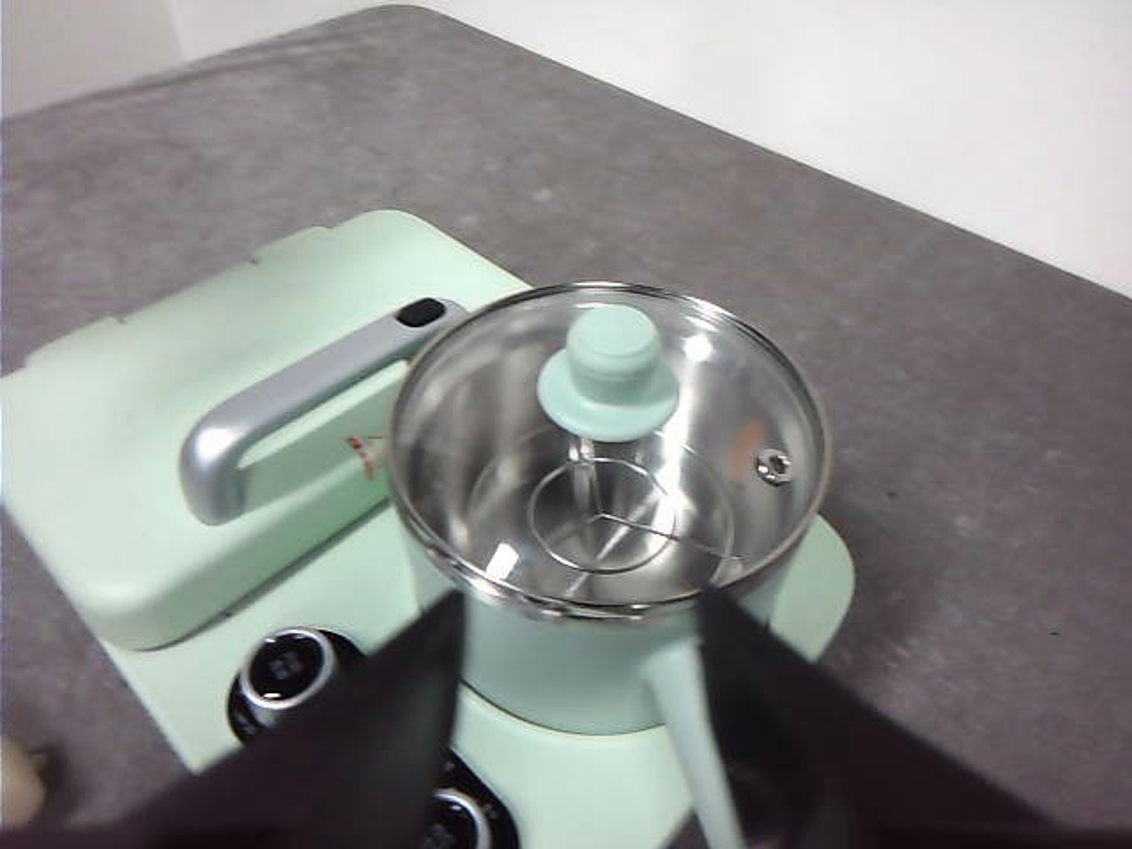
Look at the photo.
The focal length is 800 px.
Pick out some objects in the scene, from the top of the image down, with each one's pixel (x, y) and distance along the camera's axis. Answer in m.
1. green pot with lid: [582, 462]; 0.319 m
2. mint green breakfast machine: [214, 474]; 0.305 m
3. beige object: [22, 787]; 0.325 m

